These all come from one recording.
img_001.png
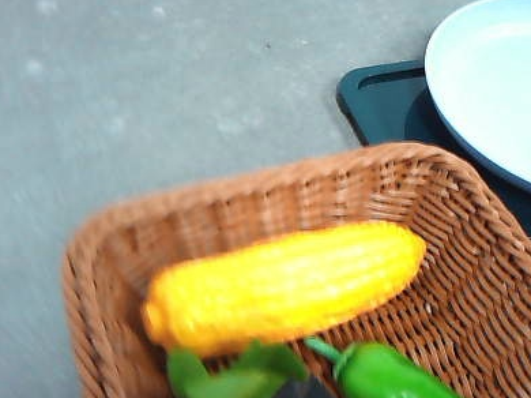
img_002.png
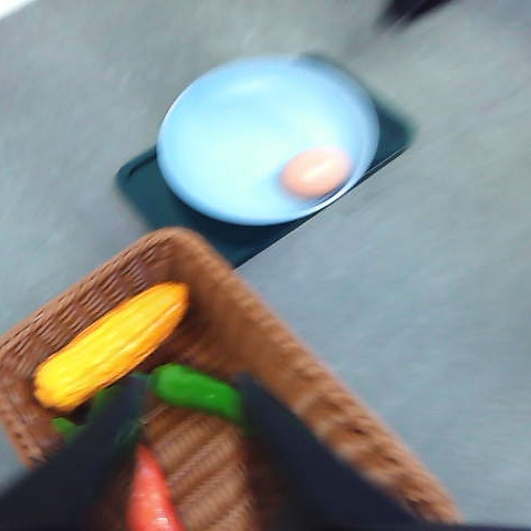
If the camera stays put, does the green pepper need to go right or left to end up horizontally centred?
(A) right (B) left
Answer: A
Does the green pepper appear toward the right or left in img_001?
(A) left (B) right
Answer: B
